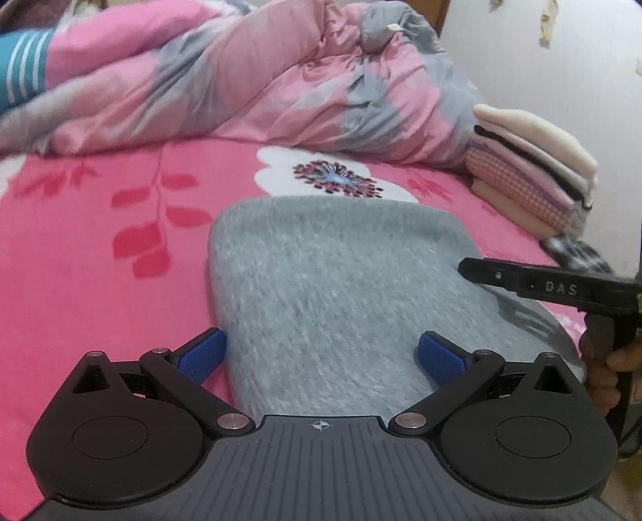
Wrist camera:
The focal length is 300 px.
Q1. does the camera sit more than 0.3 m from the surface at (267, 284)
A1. Nope

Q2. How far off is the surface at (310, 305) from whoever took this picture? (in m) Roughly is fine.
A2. Close to 0.15 m.

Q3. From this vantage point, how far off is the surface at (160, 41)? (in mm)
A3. 381 mm from the camera.

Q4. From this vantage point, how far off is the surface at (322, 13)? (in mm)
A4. I'd estimate 476 mm.

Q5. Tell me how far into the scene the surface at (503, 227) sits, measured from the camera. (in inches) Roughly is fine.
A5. I'd estimate 19 in.

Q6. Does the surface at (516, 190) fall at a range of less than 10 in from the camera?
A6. Nope

